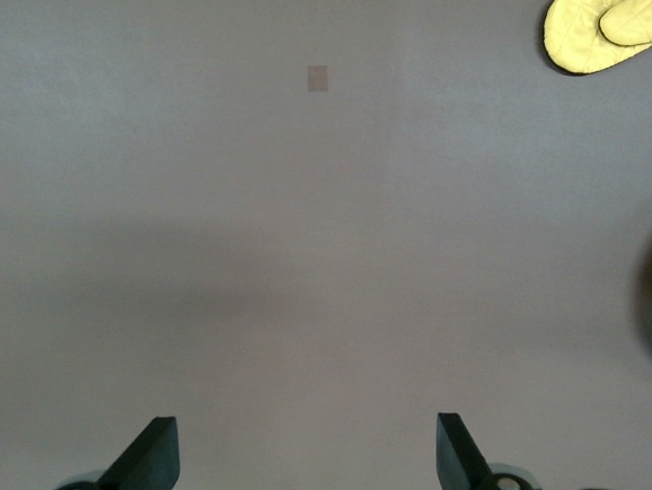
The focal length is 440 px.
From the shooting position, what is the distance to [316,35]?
0.522 meters

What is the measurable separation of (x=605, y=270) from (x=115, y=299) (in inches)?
25.67

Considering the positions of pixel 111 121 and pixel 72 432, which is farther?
pixel 72 432

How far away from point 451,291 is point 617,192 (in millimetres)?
242

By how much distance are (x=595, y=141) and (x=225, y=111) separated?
0.457 m

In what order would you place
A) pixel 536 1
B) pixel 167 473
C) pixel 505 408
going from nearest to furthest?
1. pixel 167 473
2. pixel 536 1
3. pixel 505 408

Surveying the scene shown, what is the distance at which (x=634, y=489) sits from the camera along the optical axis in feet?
2.023

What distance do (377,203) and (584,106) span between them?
0.910ft

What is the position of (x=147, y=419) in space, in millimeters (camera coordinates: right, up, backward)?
(-257, -251, -624)

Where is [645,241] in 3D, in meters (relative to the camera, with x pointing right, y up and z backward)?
(0.414, 0.005, -0.550)

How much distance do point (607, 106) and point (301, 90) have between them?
372 mm

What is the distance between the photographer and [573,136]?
20.91 inches

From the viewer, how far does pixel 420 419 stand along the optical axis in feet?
1.996

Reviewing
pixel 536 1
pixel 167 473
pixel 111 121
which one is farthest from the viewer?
pixel 111 121

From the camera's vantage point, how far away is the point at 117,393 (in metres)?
0.618

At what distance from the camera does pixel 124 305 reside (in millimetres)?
593

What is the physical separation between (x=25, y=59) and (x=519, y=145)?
610 mm

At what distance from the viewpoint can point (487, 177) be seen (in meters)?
0.544

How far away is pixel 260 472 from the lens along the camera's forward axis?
0.634 metres

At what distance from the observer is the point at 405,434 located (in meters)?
0.613

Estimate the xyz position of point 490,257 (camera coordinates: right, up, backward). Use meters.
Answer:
(0.214, -0.017, -0.563)

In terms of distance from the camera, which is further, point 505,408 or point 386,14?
point 505,408

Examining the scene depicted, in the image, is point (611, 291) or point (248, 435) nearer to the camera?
point (611, 291)
